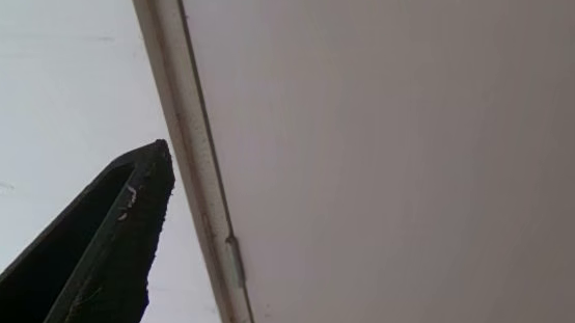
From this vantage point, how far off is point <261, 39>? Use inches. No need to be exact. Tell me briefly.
The depth of point <261, 39> is 27 in.
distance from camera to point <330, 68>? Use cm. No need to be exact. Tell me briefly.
Point <330, 68> lies at roughly 69 cm from the camera.
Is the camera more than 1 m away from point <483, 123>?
nope
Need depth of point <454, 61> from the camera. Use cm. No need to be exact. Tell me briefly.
The distance between the lens and point <454, 61> is 66 cm.
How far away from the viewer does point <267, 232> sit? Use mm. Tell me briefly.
Point <267, 232> has a depth from the camera of 881 mm.
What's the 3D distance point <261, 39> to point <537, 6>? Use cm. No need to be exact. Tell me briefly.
In the real scene, point <261, 39> and point <537, 6> are separated by 27 cm, point to point.
